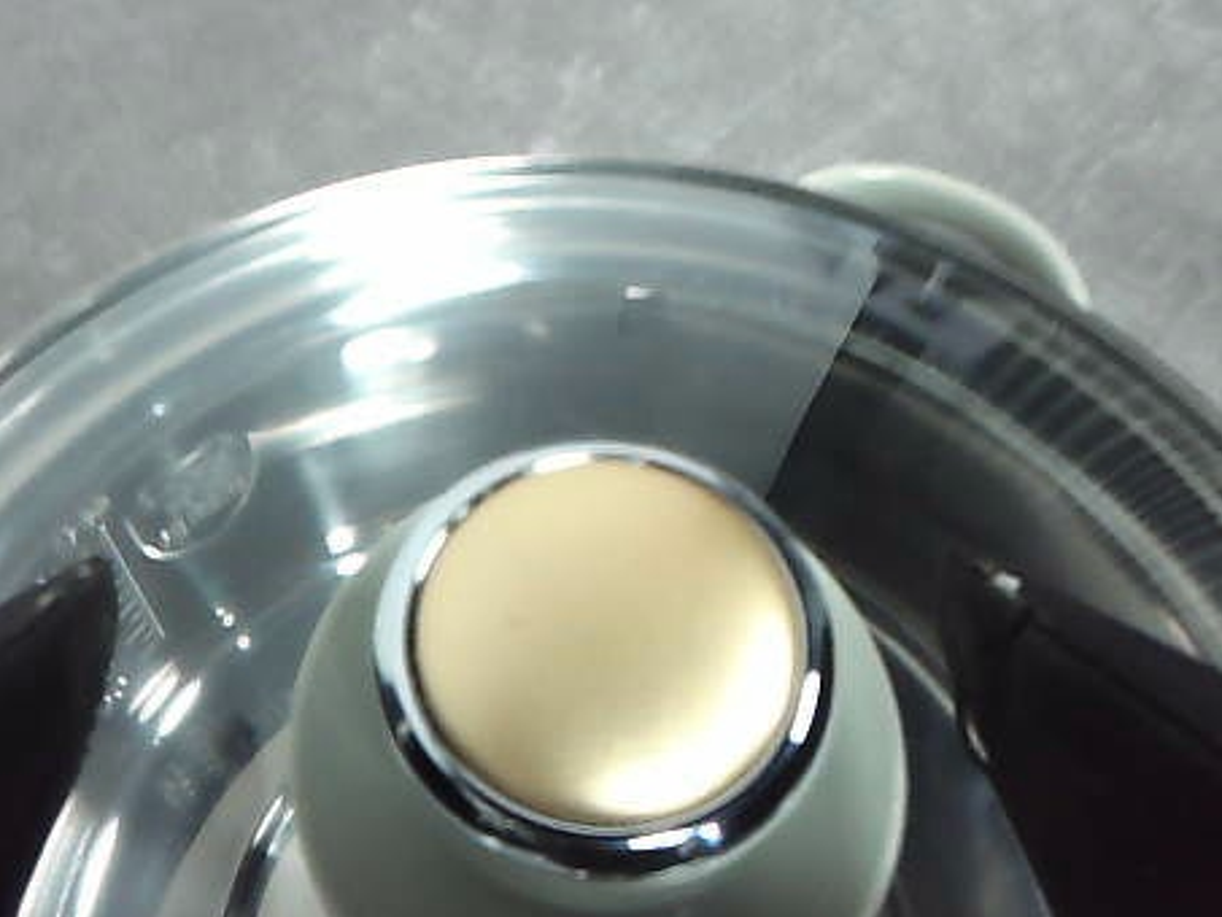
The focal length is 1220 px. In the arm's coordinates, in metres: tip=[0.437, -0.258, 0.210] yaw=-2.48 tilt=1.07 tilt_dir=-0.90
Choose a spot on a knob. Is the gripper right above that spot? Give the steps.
Knob: at (611, 702)
Spot straight below the gripper: (528, 591)
Offset right in the image ≈ 0.008 m
Offset up in the image ≈ -0.014 m
Image right, in the arm's axes = (cos(yaw), sin(yaw)) = (cos(-2.48), sin(-2.48)) = (-0.789, -0.614)
Image up, in the arm's axes = (-sin(yaw), cos(yaw)) = (0.614, -0.789)
Move = offset right × image right + offset up × image up = 0.008 × (-0.789, -0.614) + (-0.014) × (0.614, -0.789) = (-0.015, 0.006) m
New position = tip + move = (0.437, -0.258) + (-0.015, 0.006) = (0.422, -0.252) m
Distance to move = √((-0.015)² + 0.006²) = 0.016 m
Lined up (within 0.02 m)? 0.016 < 0.02, so yes
